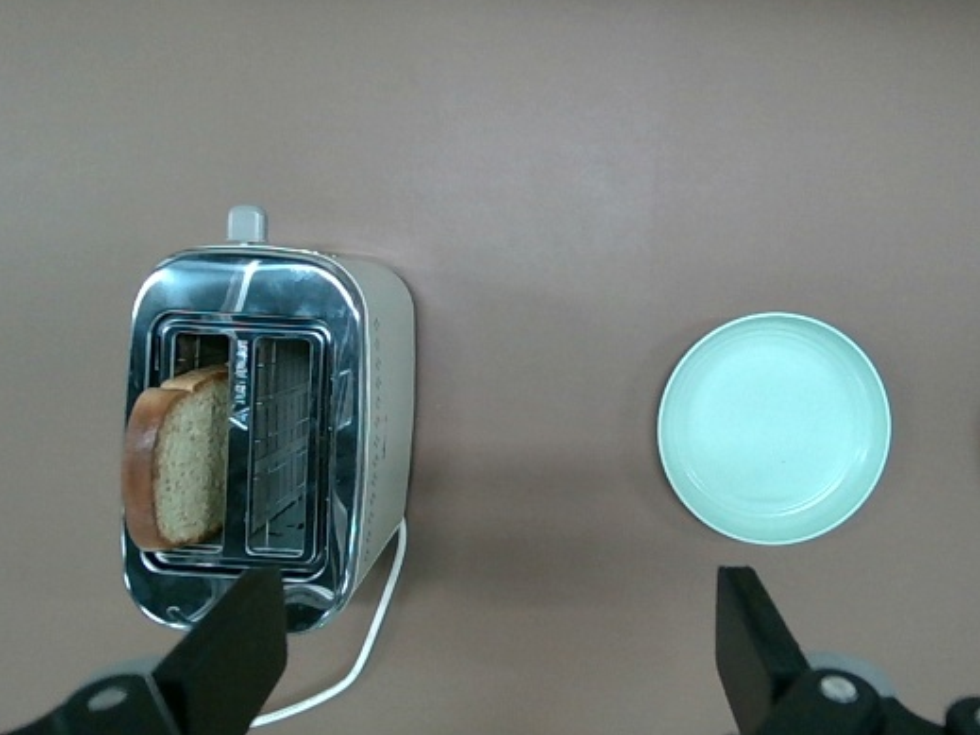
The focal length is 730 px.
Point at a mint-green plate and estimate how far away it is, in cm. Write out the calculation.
Pixel: (777, 418)
Endpoints: (658, 428), (890, 428)
Span in the image = 890 − 658 = 232 px
True span ≈ 19.9 cm
Depth = focal length × true span ÷ span in the image = 730 × 19.9 ÷ 232 = 62.6 cm
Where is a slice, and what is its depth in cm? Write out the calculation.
Pixel: (176, 437)
Endpoints: (175, 378), (175, 546)
Span in the image = 546 − 378 = 168 px
True span ≈ 10.2 cm
Depth = focal length × true span ÷ span in the image = 730 × 10.2 ÷ 168 = 44.3 cm
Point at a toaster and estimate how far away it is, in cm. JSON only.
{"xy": [306, 325], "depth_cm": 45.9}
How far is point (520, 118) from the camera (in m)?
0.636
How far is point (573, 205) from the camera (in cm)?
63.8
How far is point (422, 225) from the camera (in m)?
0.639
